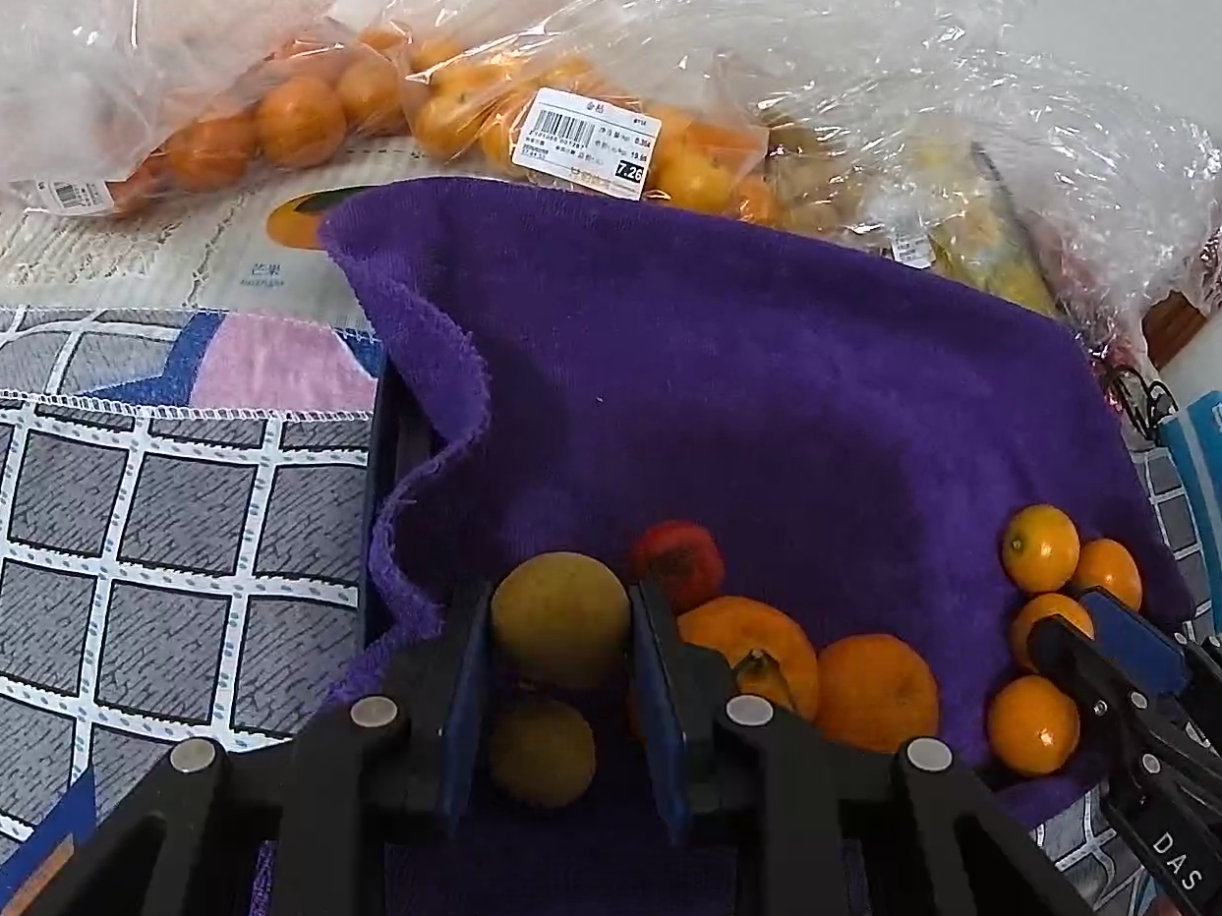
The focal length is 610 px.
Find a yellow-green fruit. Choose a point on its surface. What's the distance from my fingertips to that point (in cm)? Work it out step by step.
Where the fingertips would meet: at (555, 601), depth ≈ 13.1 cm
Yellow-green fruit: at (560, 619), depth ≈ 10.5 cm
Ahead = object depth - fingertip depth = 10.5 - 13.1 = -2.6 cm
Right of the fingertips ≈ 0.1 cm
Down from the fingertips ≈ -0.3 cm
Total distance = √(ahead² + right² + down²) = √((-2.6)² + 0.1² + (-0.3)²) = 2.6 cm
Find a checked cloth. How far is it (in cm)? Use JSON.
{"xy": [57, 529], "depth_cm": 12.6}
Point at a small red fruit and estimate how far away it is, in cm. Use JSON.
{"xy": [678, 560], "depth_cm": 13.8}
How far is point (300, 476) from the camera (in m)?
0.153
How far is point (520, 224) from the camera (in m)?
0.179
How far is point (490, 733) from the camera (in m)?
0.114
